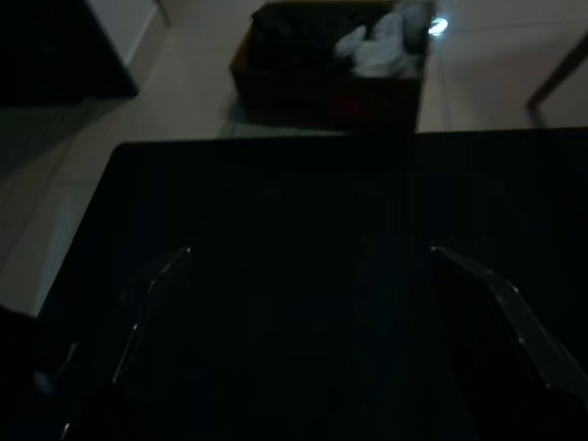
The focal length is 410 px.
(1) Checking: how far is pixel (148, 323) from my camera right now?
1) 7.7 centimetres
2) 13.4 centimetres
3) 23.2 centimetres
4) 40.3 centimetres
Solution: 1)
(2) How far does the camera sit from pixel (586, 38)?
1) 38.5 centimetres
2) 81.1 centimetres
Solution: 2)
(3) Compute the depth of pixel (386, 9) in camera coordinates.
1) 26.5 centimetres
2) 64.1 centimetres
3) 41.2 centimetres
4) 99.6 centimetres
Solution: 4)
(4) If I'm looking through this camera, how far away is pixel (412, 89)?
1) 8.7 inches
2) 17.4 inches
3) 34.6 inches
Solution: 3)
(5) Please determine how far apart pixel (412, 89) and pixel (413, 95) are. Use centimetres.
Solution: 1.6 centimetres
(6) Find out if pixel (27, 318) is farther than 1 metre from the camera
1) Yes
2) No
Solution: 2)
